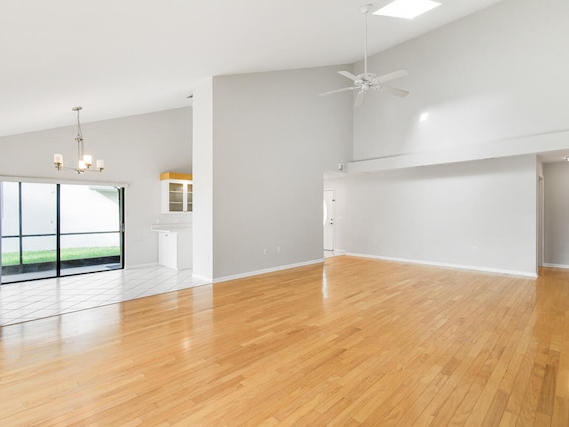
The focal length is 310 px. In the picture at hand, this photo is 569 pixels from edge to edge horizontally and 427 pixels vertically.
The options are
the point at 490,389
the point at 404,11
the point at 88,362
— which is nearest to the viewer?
the point at 490,389

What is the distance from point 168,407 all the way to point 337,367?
1.29m

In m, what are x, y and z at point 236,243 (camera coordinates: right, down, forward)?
(-0.90, 0.56, 5.79)

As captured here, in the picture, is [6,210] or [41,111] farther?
[6,210]

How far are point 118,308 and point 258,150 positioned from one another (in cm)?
364

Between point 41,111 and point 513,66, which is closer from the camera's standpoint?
point 41,111

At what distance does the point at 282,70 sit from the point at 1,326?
6075 millimetres

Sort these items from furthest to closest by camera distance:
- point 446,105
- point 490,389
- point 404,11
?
point 446,105 > point 404,11 > point 490,389

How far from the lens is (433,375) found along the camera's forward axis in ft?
7.79

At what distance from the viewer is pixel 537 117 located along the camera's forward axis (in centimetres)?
539

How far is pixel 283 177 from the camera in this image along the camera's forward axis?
6599 millimetres

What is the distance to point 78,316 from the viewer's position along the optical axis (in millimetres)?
3799

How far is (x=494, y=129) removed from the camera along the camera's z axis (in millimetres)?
5880

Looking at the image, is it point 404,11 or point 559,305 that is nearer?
point 559,305

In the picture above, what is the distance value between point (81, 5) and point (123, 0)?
1.02 feet

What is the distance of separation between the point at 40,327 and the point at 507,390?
4479 mm

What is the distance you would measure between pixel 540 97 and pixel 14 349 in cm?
815

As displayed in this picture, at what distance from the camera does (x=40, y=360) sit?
2685 mm

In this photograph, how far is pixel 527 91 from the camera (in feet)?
18.0

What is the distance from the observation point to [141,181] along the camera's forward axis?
23.7 feet

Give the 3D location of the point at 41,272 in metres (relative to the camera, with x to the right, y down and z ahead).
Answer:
(-4.85, 1.18, 6.22)

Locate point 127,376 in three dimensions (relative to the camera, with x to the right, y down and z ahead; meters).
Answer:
(-1.22, 1.27, 2.41)

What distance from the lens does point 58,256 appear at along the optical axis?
6.20 m
